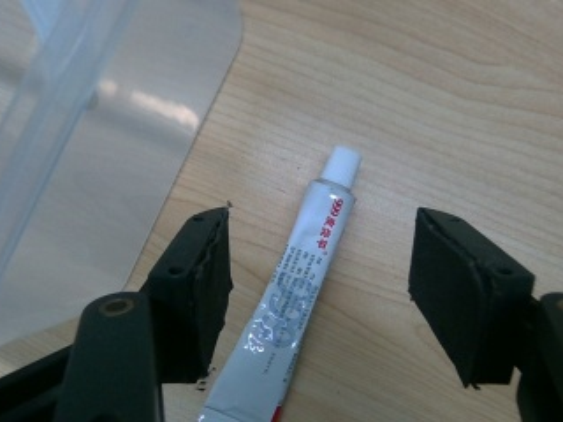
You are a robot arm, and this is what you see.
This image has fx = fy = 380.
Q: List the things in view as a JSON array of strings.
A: ["white tube", "translucent plastic container", "black gripper fingers", "wood-grain surface"]
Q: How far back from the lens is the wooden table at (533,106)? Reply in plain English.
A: That's 17.7 cm.
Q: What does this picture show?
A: A view from a robot gripper shows its two black fingers on either side of a white squeeze tube with red lettering, lying on a light wood-grain surface beside a translucent plastic container.
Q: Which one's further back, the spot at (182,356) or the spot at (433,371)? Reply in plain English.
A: That's the spot at (433,371).
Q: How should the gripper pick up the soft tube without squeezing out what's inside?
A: Grip it gently, without crushing it.
